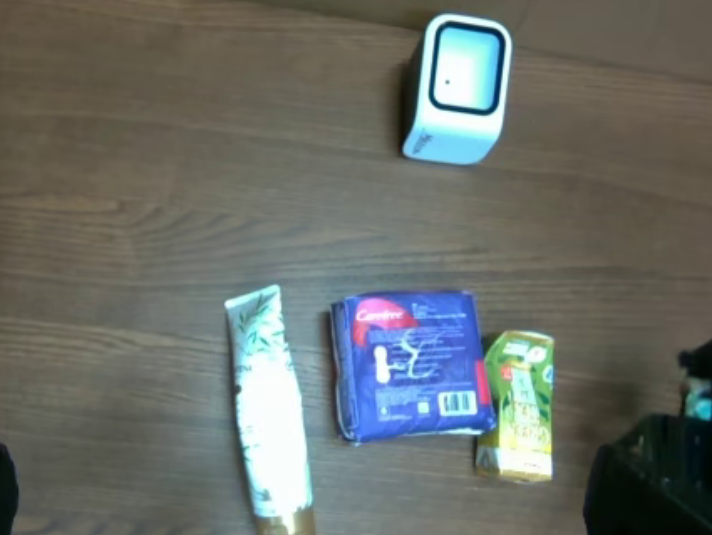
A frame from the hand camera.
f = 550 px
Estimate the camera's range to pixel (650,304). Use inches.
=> 24 in
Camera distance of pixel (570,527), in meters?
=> 0.53 m
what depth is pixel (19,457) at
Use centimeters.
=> 42 cm
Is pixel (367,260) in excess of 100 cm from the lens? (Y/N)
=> N
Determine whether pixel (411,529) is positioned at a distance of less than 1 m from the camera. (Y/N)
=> Y
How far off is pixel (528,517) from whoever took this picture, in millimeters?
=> 520 mm
